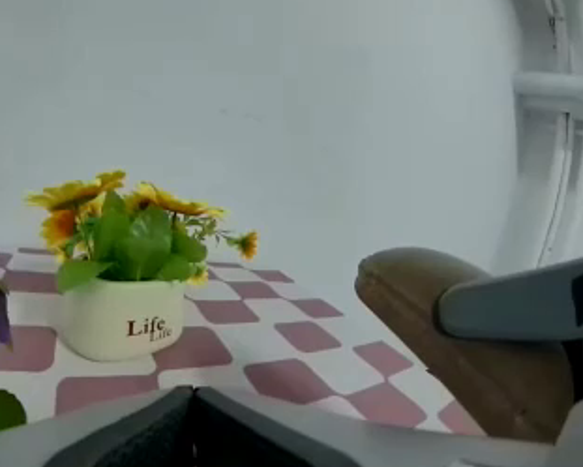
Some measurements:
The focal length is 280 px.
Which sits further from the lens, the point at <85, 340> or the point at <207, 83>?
the point at <207, 83>

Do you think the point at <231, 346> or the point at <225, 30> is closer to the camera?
the point at <231, 346>

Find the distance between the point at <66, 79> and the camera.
12.9 inches

